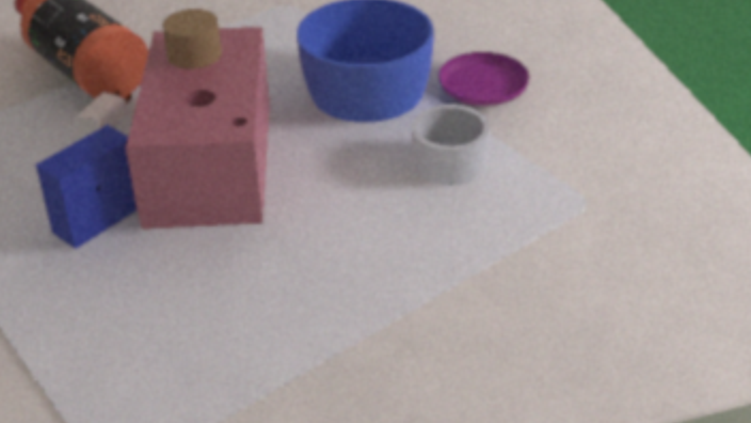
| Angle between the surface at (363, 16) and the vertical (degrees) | 4 |
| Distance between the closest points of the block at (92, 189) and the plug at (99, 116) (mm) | 76 |
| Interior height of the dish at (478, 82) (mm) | 10 |
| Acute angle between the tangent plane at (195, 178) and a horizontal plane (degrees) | 90 |
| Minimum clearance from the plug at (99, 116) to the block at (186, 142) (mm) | 29 |
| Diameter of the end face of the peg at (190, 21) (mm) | 44 |
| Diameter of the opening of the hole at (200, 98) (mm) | 25 |
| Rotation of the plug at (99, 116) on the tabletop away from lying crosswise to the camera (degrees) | 66 |
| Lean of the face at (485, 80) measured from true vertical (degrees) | 90 |
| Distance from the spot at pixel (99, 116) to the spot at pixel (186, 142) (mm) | 167 |
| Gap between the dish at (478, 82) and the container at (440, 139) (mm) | 52 |
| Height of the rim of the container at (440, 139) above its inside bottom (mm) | 32 |
